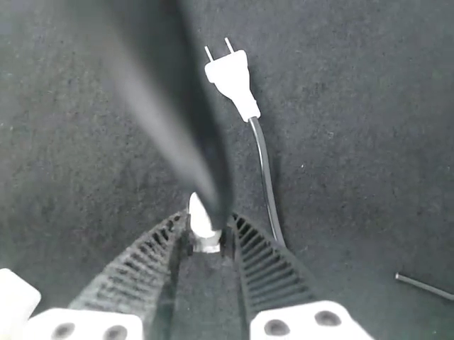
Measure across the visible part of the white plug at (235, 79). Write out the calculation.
Real size ~ 2.0 cm
Edges: (215, 85), (249, 76)
Size in pixels = sqrt((249 - 215)**2 + (85 - 76)**2) = 35 px
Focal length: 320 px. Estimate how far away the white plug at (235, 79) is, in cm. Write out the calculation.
Depth = focal length * real size / size in pixels = 320 * 2.0 / 35 = 18.3 cm
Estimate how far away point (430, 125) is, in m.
0.17
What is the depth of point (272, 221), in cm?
17.4
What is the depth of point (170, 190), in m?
0.18
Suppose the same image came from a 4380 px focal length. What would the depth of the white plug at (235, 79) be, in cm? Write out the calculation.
Depth = focal length * real size / size in pixels = 4380 * 2.0 / 35 = 250.3 cm
